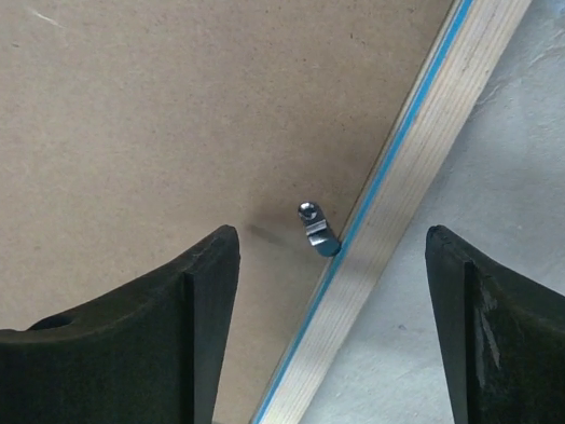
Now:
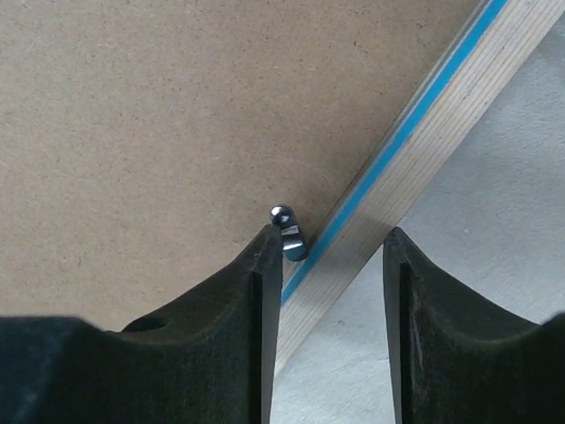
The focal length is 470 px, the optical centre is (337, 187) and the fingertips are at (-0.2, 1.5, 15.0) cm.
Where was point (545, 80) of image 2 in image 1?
out of view
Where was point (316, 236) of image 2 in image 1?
[344, 231]
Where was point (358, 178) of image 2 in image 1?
[376, 167]
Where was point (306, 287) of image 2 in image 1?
[337, 286]
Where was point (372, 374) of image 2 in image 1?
[437, 381]
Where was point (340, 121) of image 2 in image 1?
[350, 112]
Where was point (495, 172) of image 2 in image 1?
[543, 165]
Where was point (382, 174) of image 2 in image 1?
[395, 158]
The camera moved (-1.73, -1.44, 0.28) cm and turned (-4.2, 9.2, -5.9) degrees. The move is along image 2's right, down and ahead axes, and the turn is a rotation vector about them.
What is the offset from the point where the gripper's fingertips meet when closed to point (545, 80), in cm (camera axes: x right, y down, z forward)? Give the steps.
In image 1: out of view, so can't triangulate
Estimated depth: about 14.2 cm
Right of the camera = (x - centre x) * depth / focal length = (545 - 337) * 14.2 / 470 = 6.3 cm
Down from the camera = (y - centre y) * depth / focal length = (80 - 187) * 14.2 / 470 = -3.2 cm
From the fingertips = (right, down, depth) - fingertips = (6.3, -3.2, 14.2) - (-0.2, 1.5, 15.0) = (6.5, -4.7, -0.8) cm
Would the fingertips close on that exact spot? no
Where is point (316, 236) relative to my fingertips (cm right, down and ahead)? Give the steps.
In image 1: (344, 231)
Lens distortion: small
With the camera's turn undone = (344, 231) rotated by (4.2, -9.2, 5.9) degrees = (265, 193)
Disparity in x = 265 - 316 = -51 px
Pixels from centre = 265 - 337 = -72 px
Depth = (focal length * move right - pixels from centre * move ahead) / disparity = (470 * (-1.73) - (-72) * 0.28) / (-51) = (-813.1 - (-20.16)) / (-51) = -792.94 / (-51) = 15.5 cm
Right of the camera = (x - centre x) * depth / focal length = (316 - 337) * 15.5 / 470 = -0.7 cm
Down from the camera = (y - centre y) * depth / focal length = (236 - 187) * 15.5 / 470 = 1.6 cm
From the fingertips = (right, down, depth) - fingertips = (-0.7, 1.6, 15.5) - (-0.2, 1.5, 15.0) = (-0.5, 0.1, 0.5) cm
Would the fingertips close on that exact spot? yes
